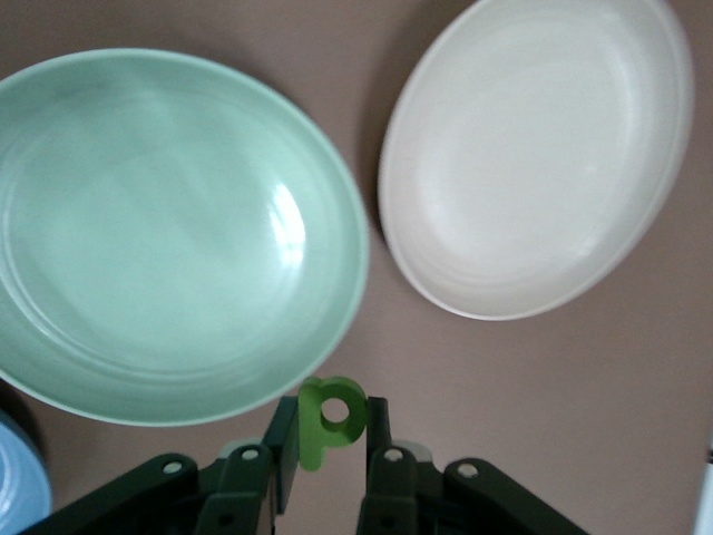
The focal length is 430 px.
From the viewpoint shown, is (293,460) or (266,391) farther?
(266,391)

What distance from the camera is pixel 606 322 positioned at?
1.233 feet

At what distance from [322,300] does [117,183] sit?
0.124 m

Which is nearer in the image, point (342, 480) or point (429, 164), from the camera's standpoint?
point (429, 164)

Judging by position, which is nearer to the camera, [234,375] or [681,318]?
[234,375]

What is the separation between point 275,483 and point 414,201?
18.9 cm

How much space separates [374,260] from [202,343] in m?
0.120

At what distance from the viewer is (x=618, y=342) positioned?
0.387 m

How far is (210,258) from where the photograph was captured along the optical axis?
245 mm

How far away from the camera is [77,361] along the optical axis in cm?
23.9

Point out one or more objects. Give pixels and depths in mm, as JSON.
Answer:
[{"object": "beige plate", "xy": [535, 156], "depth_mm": 281}, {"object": "green plate", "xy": [167, 234], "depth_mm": 232}]

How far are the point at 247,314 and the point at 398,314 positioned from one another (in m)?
0.105

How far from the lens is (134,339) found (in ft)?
0.824

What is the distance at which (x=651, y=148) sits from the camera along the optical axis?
11.40 inches

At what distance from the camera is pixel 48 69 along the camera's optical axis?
0.171 meters

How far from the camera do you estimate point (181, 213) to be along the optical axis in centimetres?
23.0

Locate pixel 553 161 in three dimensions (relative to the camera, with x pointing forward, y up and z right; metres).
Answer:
(0.286, 0.074, 0.128)

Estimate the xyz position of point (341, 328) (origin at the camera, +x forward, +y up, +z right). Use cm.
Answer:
(25.2, -3.3, -1.1)
